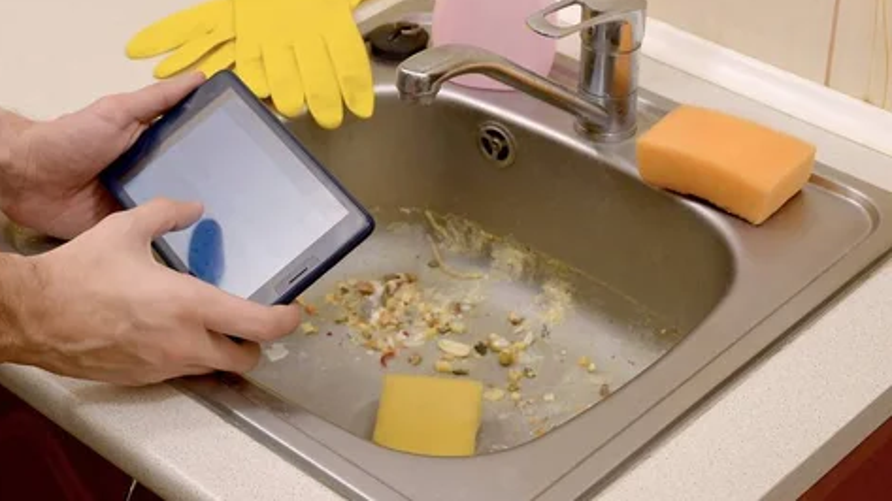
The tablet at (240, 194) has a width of 0.13 m.
